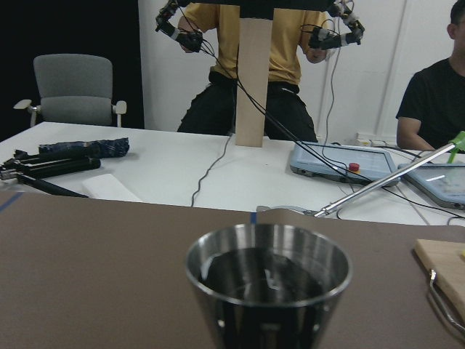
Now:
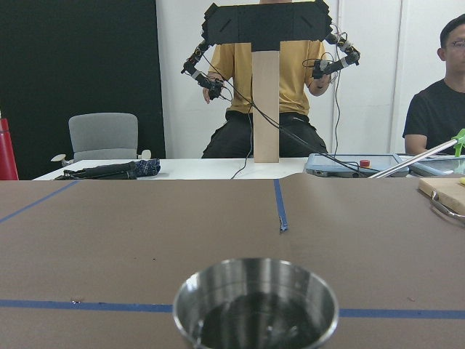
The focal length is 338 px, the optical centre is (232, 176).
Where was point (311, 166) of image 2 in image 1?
[295, 163]
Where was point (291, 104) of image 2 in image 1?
[282, 72]
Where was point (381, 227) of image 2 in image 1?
[369, 334]
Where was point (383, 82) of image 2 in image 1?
[383, 47]
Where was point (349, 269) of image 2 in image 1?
out of view
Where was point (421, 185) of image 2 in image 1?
[418, 249]
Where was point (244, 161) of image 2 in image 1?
[224, 142]
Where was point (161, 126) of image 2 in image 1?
[139, 74]
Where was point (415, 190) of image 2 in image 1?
[410, 254]
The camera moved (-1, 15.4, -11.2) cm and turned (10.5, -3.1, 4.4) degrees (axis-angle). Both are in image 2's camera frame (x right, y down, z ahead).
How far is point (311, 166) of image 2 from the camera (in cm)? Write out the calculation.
In image 1: (295, 163)
Lens distortion: small
Corrected for the turn = (295, 163) rotated by (-10.5, 3.1, -4.4) degrees = (316, 220)
Disparity in y = 220 − 166 = 54 px
Pixels from centre = 220 − 176 = 44 px
Depth = (focal length × move down − pixels from centre × move ahead) ÷ disparity = (338 × 15.4 − 44 × (-11.2)) ÷ 54 = (5205.2 − (-492.8)) ÷ 54 = 5698 ÷ 54 = 105.5 cm
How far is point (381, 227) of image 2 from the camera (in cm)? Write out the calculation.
In image 1: (369, 334)
Lens distortion: small
Corrected for the turn = (369, 334) rotated by (-10.5, 3.1, -4.4) degrees = (424, 409)
Disparity in y = 409 − 227 = 182 px
Pixels from centre = 409 − 176 = 233 px
Depth = (focal length × move down − pixels from centre × move ahead) ÷ disparity = (338 × 15.4 − 233 × (-11.2)) ÷ 182 = (5205.2 − (-2609.6)) ÷ 182 = 7814.8 ÷ 182 = 42.9 cm
